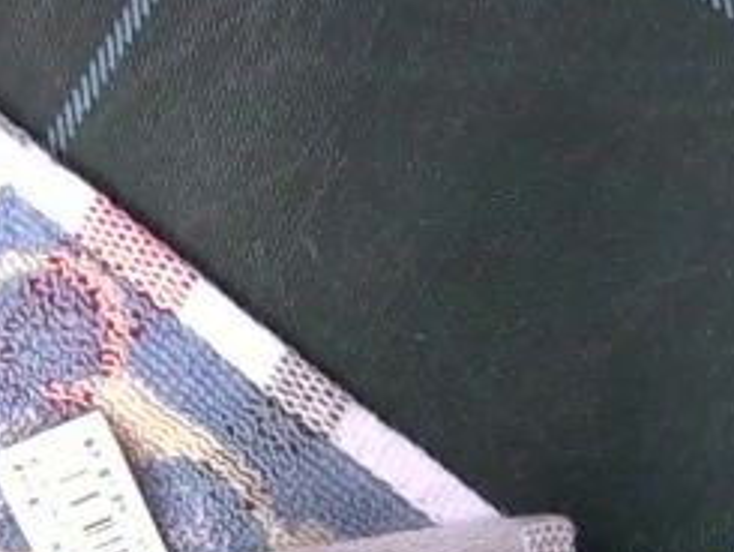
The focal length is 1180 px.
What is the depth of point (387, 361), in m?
0.151
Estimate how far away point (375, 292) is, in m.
0.150
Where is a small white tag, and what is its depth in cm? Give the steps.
Location: (70, 493)
Opposite edges: (27, 537), (136, 486)
Apparent span = sqrt((136 - 27)^2 + (537 - 486)^2) = 120 px
True span: about 1.7 cm
Distance = focal length * true span / apparent span = 1180 * 1.7 / 120 = 16.7 cm
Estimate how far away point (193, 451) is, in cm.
15.3
